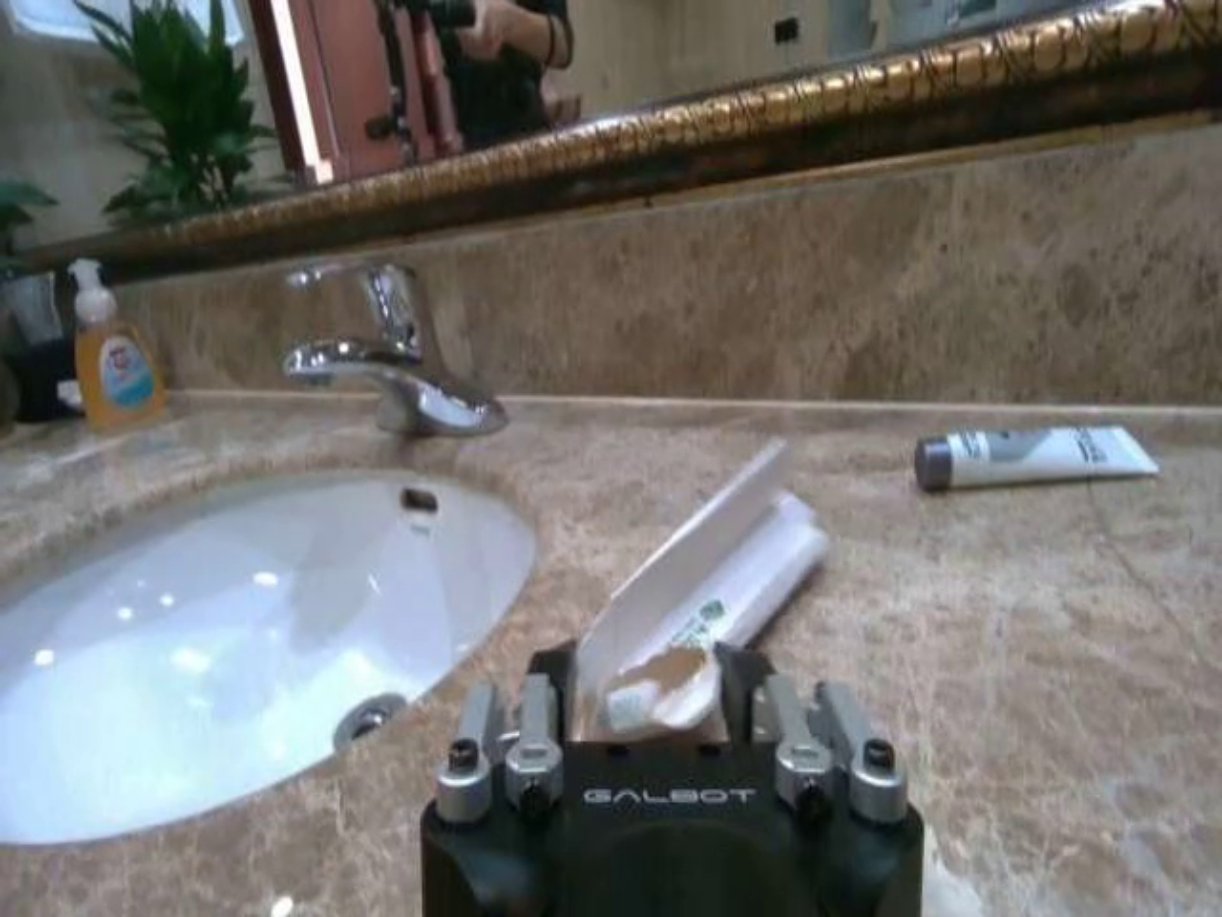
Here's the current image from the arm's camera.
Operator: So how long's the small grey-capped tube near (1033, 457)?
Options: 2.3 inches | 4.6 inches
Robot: 4.6 inches
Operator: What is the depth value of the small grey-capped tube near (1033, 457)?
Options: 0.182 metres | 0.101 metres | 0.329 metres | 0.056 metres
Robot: 0.329 metres
